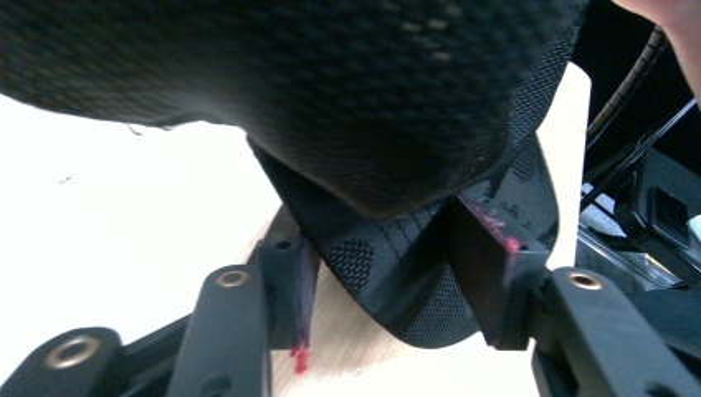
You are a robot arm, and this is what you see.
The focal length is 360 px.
In this photo, of the point at [42, 210] and the point at [625, 225], the more distant one is the point at [625, 225].
In this photo, of the point at [554, 316] and the point at [571, 191], the more distant one is the point at [571, 191].
In this photo, of the point at [498, 227] and the point at [179, 192], the more distant one is the point at [179, 192].
From the point at [625, 225] to the point at [554, 316] it is 0.76 meters.
The z-distance from the camera to the point at [187, 167] is 0.18 meters.
Measured point to point, the point at [187, 167] and the point at [571, 191] are 0.27 meters apart.
